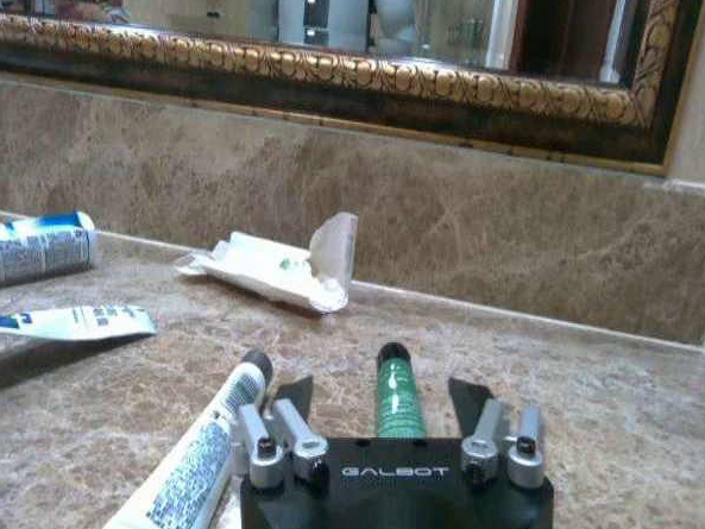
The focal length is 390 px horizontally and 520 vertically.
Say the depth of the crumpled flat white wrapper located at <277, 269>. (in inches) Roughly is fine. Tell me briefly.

Approximately 15 inches.

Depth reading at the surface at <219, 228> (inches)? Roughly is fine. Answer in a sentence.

It's about 18 inches away.

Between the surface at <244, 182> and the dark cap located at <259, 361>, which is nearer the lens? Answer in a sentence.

It's the dark cap located at <259, 361>.

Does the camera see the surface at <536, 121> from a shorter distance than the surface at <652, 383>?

no

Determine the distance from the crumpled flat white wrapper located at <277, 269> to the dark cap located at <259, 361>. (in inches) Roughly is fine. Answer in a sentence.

The distance is about 5 inches.

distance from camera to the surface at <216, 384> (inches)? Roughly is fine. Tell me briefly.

About 10 inches.

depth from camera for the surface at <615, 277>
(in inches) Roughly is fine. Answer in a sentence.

It's 15 inches away.

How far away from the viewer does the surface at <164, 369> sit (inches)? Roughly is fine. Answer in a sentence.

The surface at <164, 369> sits about 10 inches away.

